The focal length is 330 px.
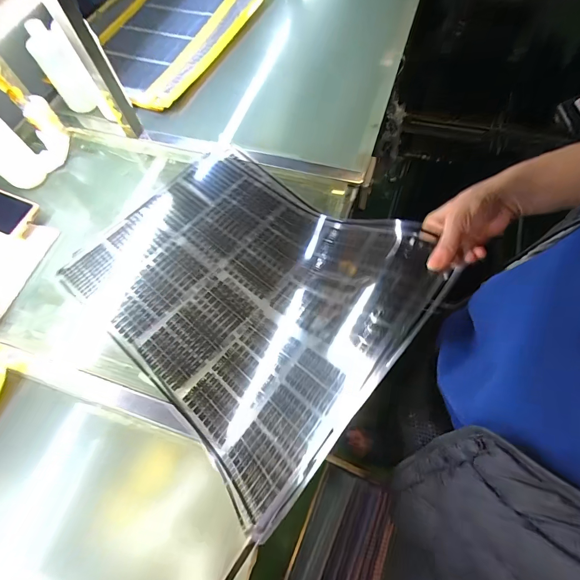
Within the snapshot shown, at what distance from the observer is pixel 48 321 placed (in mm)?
550

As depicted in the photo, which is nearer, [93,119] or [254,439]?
[254,439]

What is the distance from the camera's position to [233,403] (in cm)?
45.2

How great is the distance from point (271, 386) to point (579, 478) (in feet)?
1.085

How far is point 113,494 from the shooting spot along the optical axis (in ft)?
1.490

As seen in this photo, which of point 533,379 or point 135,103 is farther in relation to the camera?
point 135,103

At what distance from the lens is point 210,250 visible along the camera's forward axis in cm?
58.4

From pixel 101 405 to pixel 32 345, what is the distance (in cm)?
17.0

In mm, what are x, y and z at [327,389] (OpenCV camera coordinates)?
(44, 116, 379)

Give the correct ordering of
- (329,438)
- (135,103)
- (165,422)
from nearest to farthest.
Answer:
(329,438) < (165,422) < (135,103)

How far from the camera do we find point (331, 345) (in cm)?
41.1

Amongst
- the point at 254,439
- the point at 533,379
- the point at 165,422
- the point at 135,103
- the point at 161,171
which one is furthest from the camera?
the point at 135,103

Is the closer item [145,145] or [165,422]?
[165,422]

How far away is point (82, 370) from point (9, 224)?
334 millimetres

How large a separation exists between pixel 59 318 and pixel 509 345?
632 millimetres

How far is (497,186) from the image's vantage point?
13.78 inches

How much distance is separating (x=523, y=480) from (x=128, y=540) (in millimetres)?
504

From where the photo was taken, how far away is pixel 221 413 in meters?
0.451

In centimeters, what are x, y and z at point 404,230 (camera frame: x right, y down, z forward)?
(15.2, -7.9, 43.1)

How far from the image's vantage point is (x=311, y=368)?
1.355ft

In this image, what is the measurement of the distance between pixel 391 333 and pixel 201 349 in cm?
28.9

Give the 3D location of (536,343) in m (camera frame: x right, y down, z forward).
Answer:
(0.166, 0.036, 0.219)

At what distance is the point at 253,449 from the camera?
0.399 metres
